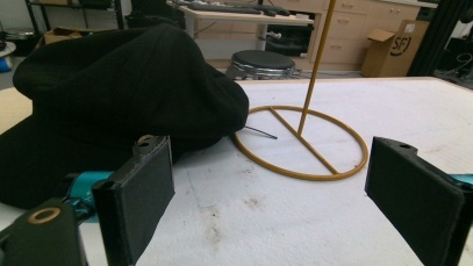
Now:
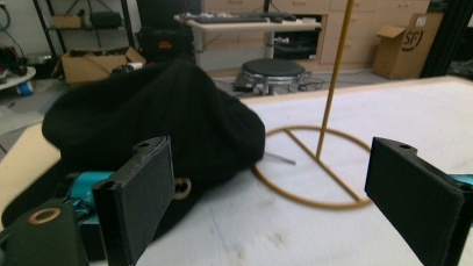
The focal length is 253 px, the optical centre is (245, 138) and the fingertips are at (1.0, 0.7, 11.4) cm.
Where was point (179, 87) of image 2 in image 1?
[163, 45]
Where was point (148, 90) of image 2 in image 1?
[129, 46]
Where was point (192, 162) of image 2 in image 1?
[170, 119]
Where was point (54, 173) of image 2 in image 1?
[24, 127]
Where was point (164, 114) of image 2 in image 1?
[144, 68]
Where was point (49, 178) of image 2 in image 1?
[18, 131]
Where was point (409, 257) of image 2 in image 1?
[382, 227]
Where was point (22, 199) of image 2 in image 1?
out of view
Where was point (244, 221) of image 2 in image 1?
[221, 185]
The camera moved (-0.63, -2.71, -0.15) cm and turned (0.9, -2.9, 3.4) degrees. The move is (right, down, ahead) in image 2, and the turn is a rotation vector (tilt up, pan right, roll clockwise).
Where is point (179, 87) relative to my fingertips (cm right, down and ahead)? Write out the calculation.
Match in image 1: (163, 45)
Lens distortion: small
Without the rotation = (163, 45) rotated by (-0.9, 2.9, -3.4) degrees = (172, 55)
Parallax in y = 55 − 87 = -32 px
Pixels from centre = 55 − 138 = -83 px
Depth = (focal length × move down − pixels from centre × move ahead) ÷ parallax = (253 × (-2.71) − (-83) × (-0.15)) ÷ (-32) = (-685.63 − 12.45) ÷ (-32) = -698.08 ÷ (-32) = 21.8 cm
Right of the camera = (x − centre x) × depth ÷ focal length = (179 − 245) × 21.8 ÷ 253 = -5.7 cm
Down from the camera = (y − centre y) × depth ÷ focal length = (87 − 138) × 21.8 ÷ 253 = -4.4 cm
From the fingertips = (right, down, depth) − fingertips = (-5.7, -4.4, 21.8) − (1.0, 0.7, 11.4) = (-6.7, -5.1, 10.4) cm
Would closing now pinch that exact spot? no
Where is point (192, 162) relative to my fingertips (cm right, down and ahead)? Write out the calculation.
Match in image 1: (170, 119)
Lens distortion: small
Without the rotation = (170, 119) rotated by (-0.9, 2.9, -3.4) degrees = (183, 127)
Parallax in y = 127 − 162 = -35 px
Pixels from centre = 127 − 138 = -11 px
Depth = (focal length × move down − pixels from centre × move ahead) ÷ parallax = (253 × (-2.71) − (-11) × (-0.15)) ÷ (-35) = (-685.63 − 1.65) ÷ (-35) = -687.28 ÷ (-35) = 19.6 cm
Right of the camera = (x − centre x) × depth ÷ focal length = (192 − 245) × 19.6 ÷ 253 = -4.1 cm
Down from the camera = (y − centre y) × depth ÷ focal length = (162 − 138) × 19.6 ÷ 253 = 1.9 cm
From the fingertips = (right, down, depth) − fingertips = (-4.1, 1.9, 19.6) − (1.0, 0.7, 11.4) = (-5.1, 1.2, 8.2) cm
Would closing now pinch that exact spot? no
